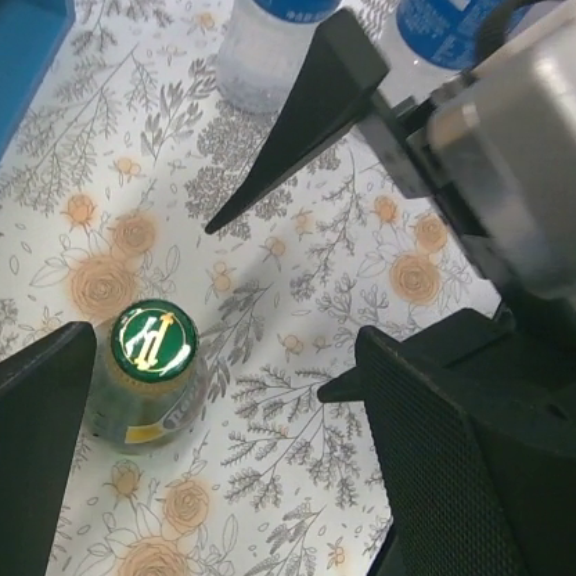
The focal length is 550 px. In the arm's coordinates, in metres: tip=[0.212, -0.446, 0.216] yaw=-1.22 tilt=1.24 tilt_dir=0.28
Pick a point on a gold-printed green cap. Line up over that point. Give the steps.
Gold-printed green cap: at (151, 335)
Spot straight below the gripper: (154, 409)
Gap right in the image ~ -0.019 m
Gap up in the image ~ 0.001 m
Image right, in the arm's axes = (cos(yaw), sin(yaw)) = (cos(-1.22), sin(-1.22)) = (0.344, -0.939)
Image up, in the arm's axes = (-sin(yaw), cos(yaw)) = (0.939, 0.344)
Move = gap right * image right + gap up * image up = -0.019 * (0.344, -0.939) + 0.001 * (0.939, 0.344) = (-0.006, 0.018) m
Target = tip + move = (0.212, -0.446) + (-0.006, 0.018) = (0.206, -0.428) m
Length of the move = sqrt((-0.006)**2 + 0.018**2) = 0.019 m
Lined up already (within 0.02 m)? 0.019 < 0.02, so yes
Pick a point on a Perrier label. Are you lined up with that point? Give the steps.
Perrier label: at (148, 389)
Spot straight below the gripper: (154, 409)
Gap right in the image ~ -0.017 m
Gap up in the image ~ -0.013 m (measured in the arm's xy plane; from this camera angle, the point appears above the landing spot)
Image right, in the arm's axes = (cos(yaw), sin(yaw)) = (cos(-1.22), sin(-1.22)) = (0.344, -0.939)
Image up, in the arm's axes = (-sin(yaw), cos(yaw)) = (0.939, 0.344)
Move = gap right * image right + gap up * image up = -0.017 * (0.344, -0.939) + (-0.013) * (0.939, 0.344) = (-0.018, 0.011) m
Target = tip + move = (0.212, -0.446) + (-0.018, 0.011) = (0.194, -0.435) m
Length of the move = sqrt((-0.018)**2 + 0.011**2) = 0.021 m
Lined up (within 0.02 m)? 0.021 >= 0.02, so no
